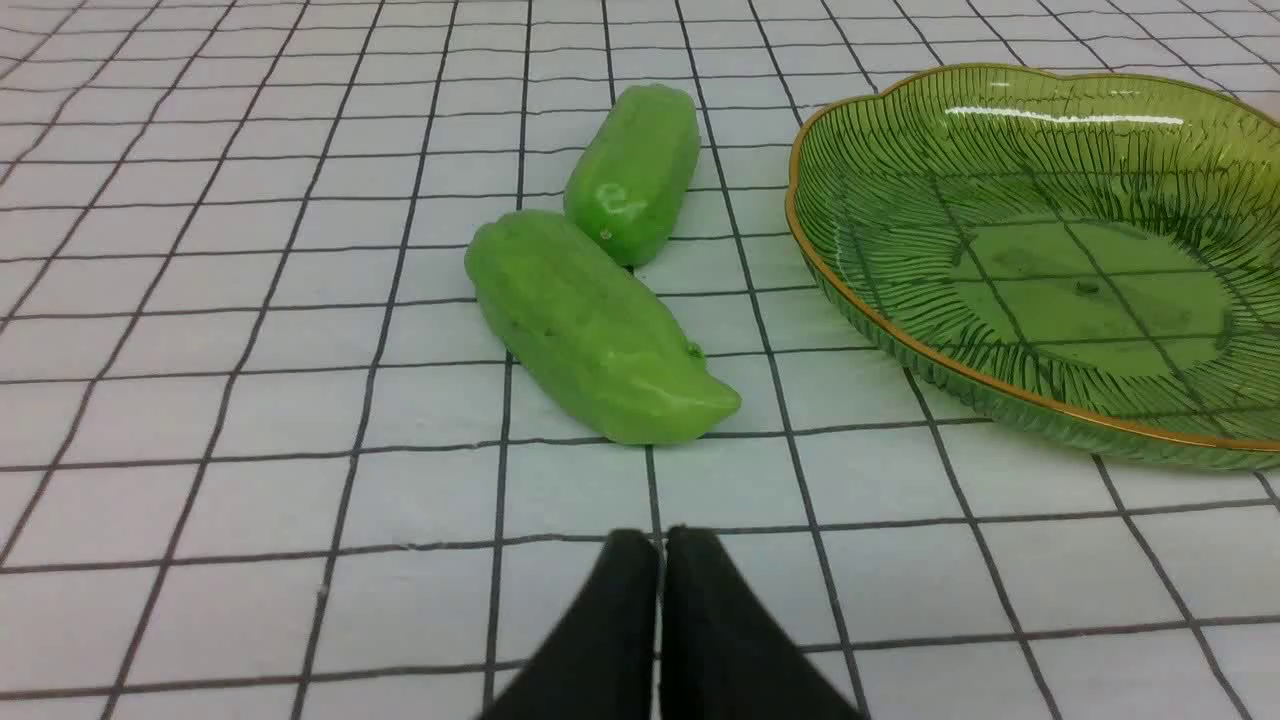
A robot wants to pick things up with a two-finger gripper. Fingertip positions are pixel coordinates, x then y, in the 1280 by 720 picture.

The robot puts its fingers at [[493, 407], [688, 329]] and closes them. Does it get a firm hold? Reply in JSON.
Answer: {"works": true}

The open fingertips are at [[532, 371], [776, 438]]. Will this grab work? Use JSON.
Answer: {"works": false, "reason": "finger_hits_object"}

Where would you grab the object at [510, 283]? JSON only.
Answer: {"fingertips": [[471, 406], [695, 319]]}

